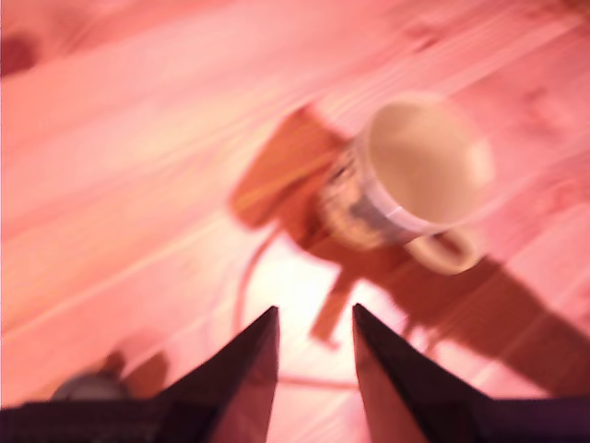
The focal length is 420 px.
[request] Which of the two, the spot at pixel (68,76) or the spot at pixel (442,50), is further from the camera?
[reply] The spot at pixel (442,50)
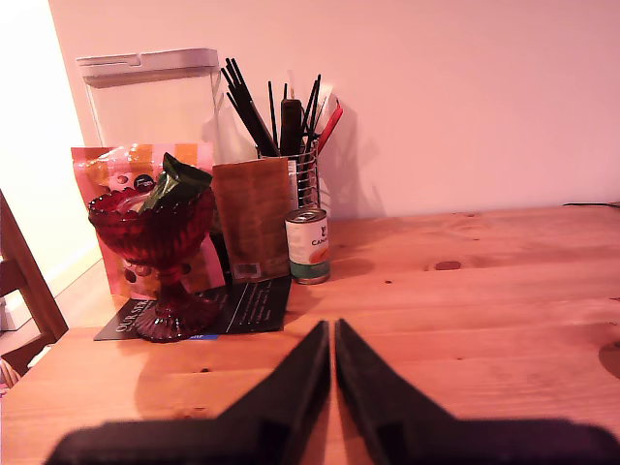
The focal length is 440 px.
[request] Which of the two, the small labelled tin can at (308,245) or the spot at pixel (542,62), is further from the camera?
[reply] The spot at pixel (542,62)
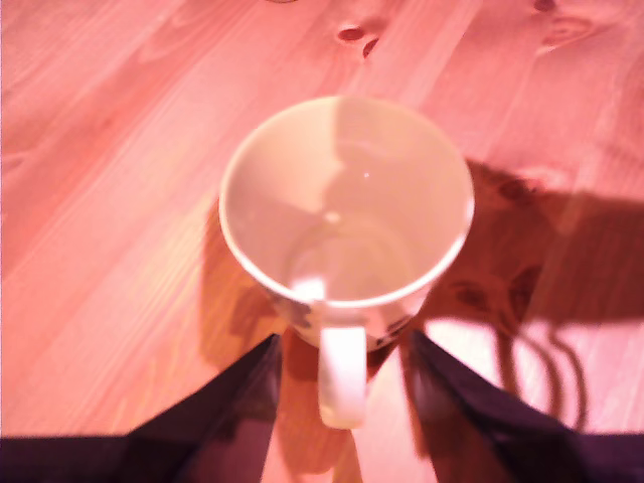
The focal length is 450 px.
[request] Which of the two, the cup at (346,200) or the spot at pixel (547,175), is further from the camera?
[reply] The spot at pixel (547,175)
